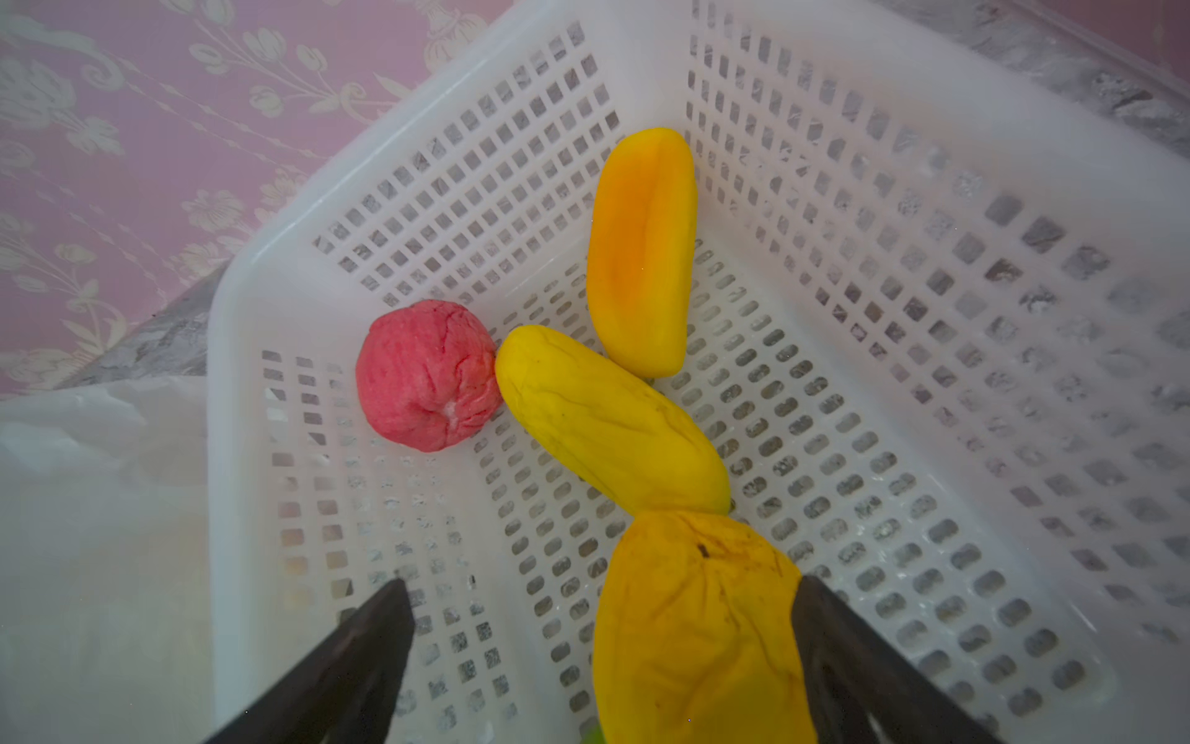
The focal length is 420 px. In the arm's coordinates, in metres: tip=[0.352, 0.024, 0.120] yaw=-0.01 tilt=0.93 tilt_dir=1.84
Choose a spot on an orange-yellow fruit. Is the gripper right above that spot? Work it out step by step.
Orange-yellow fruit: at (695, 632)
Spot straight below the gripper: (639, 589)
Offset right in the picture: about 0.016 m
Offset up in the picture: about -0.010 m
Picture right, in the arm's axes = (cos(yaw), sin(yaw)) = (cos(-0.01), sin(-0.01)) = (1.000, -0.010)
Picture up, in the arm's axes = (-sin(yaw), cos(yaw)) = (0.010, 1.000)
Move = offset right * picture right + offset up * picture up = 0.016 * (1.000, -0.010) + (-0.010) * (0.010, 1.000) = (0.016, -0.010) m
Goal = tip + move = (0.352, 0.024) + (0.016, -0.010) = (0.368, 0.014) m
Length of the move = sqrt(0.016^2 + (-0.010)^2) = 0.019 m
Lined up (within 0.02 m)? 0.019 < 0.02, so yes
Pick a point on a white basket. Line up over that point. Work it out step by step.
White basket: at (902, 225)
Spot straight below the gripper: (639, 589)
Offset right in the picture: about 0.094 m
Offset up in the picture: about 0.099 m
Picture right, in the arm's axes = (cos(yaw), sin(yaw)) = (cos(-0.01), sin(-0.01)) = (1.000, -0.010)
Picture up, in the arm's axes = (-sin(yaw), cos(yaw)) = (0.010, 1.000)
Move = offset right * picture right + offset up * picture up = 0.094 * (1.000, -0.010) + 0.099 * (0.010, 1.000) = (0.095, 0.098) m
Goal = tip + move = (0.352, 0.024) + (0.095, 0.098) = (0.447, 0.122) m
Length of the move = sqrt(0.095^2 + 0.098^2) = 0.136 m
Already lined up (within 0.02 m)? 0.136 >= 0.02, so no
